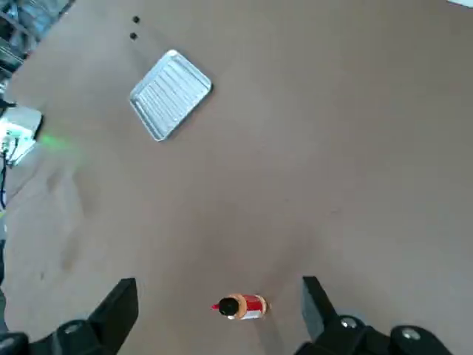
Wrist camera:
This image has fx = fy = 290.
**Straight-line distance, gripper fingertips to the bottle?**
Approximately 250 mm.

